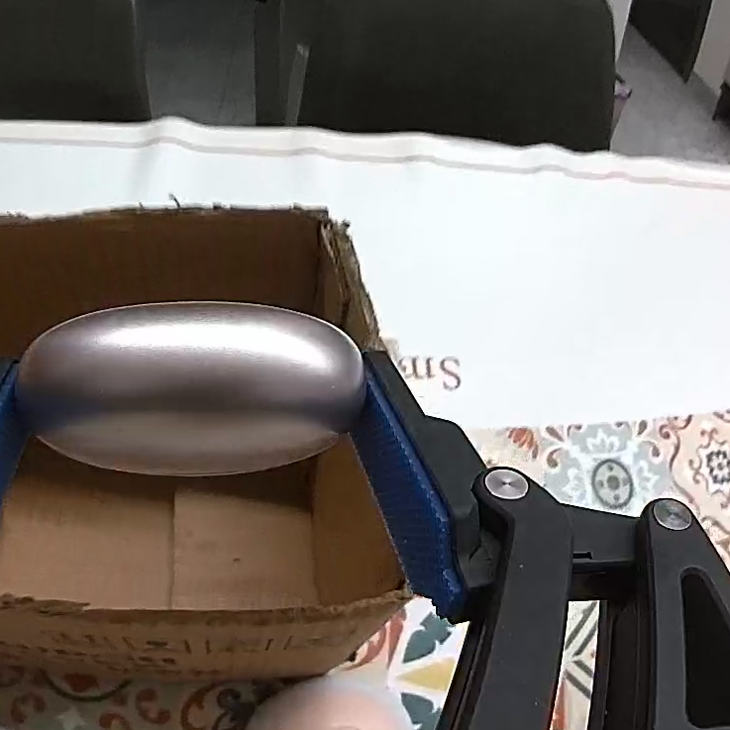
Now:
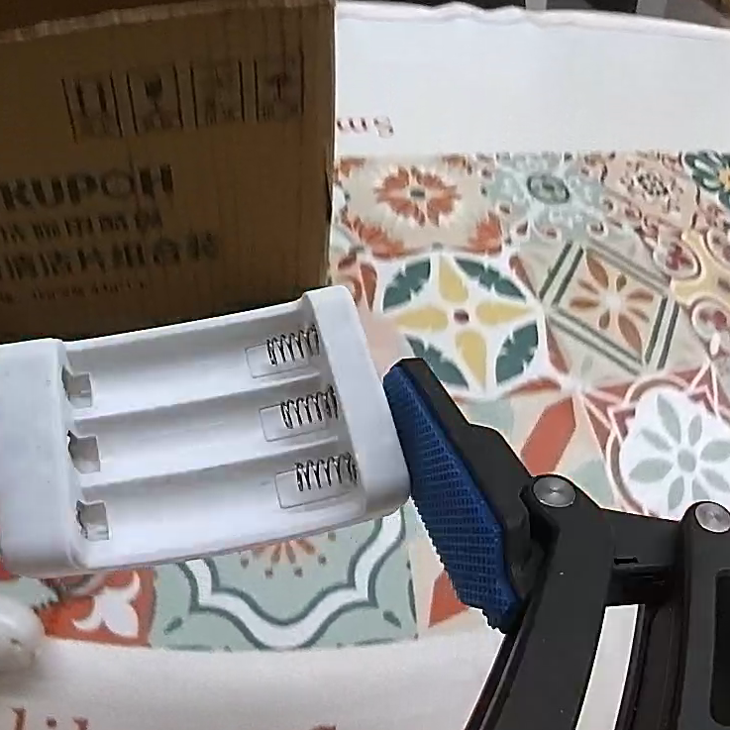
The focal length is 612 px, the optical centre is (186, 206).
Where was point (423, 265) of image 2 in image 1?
hidden
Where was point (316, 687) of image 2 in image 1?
out of view
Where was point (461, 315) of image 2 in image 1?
hidden
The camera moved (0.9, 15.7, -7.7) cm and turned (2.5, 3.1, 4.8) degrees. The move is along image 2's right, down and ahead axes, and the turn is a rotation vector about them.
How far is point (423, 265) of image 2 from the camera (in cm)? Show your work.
Same point in image 1: hidden, so can't triangulate
Depth ≈ 29.8 cm
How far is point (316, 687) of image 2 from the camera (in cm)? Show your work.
Same point in image 1: out of view, so can't triangulate
Depth ≈ 14.8 cm
